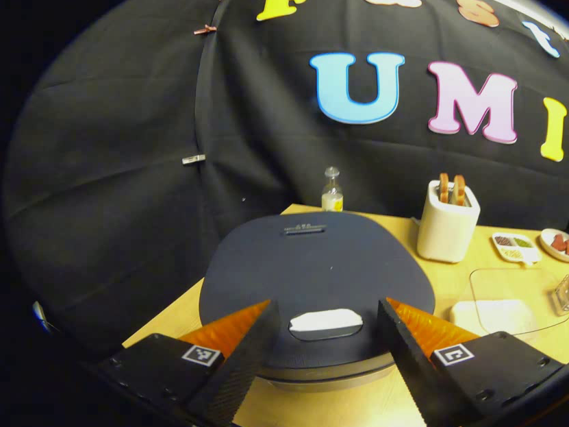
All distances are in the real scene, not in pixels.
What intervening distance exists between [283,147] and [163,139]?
457mm

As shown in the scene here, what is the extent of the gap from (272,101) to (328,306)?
764mm

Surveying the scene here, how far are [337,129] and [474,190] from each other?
53.2cm

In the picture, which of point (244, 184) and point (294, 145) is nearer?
point (294, 145)

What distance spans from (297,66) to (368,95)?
0.960 ft

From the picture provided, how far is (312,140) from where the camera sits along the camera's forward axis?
0.698 m

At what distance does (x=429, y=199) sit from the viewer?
0.412 metres

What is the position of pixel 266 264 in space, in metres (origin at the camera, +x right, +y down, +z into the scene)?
(-0.020, 0.057, 0.211)

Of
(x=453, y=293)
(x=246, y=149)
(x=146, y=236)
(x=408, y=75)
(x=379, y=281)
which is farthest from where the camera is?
(x=246, y=149)

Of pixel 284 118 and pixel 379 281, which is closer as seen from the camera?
pixel 379 281

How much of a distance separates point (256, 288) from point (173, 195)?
728 millimetres

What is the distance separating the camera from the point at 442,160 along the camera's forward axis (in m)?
0.545

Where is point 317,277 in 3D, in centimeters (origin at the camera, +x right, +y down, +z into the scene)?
(2.8, 6.6, 18.7)

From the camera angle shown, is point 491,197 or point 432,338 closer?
point 432,338

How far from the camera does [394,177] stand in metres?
0.639

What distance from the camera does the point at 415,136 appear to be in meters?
0.558

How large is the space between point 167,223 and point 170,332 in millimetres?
540

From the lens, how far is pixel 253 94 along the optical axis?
700 mm

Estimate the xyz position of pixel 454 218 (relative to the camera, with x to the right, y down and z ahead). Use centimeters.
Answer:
(34.8, 1.7, 35.2)

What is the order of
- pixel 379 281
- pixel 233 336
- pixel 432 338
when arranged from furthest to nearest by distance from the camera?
pixel 379 281 > pixel 233 336 > pixel 432 338

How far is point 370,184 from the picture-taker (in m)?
0.684

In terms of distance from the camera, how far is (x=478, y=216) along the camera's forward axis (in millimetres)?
542

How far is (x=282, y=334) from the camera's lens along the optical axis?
0.456 ft
